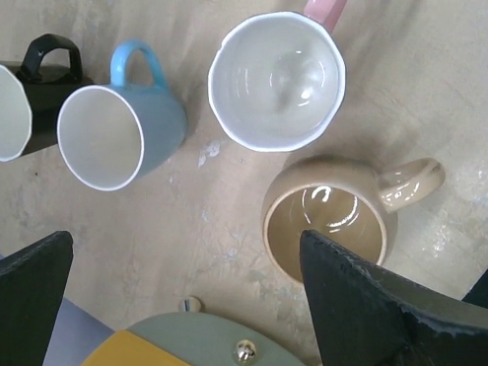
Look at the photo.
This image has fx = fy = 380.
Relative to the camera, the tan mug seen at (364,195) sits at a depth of 25 cm.
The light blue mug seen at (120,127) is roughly 12 cm across.
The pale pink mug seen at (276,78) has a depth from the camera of 34 cm.
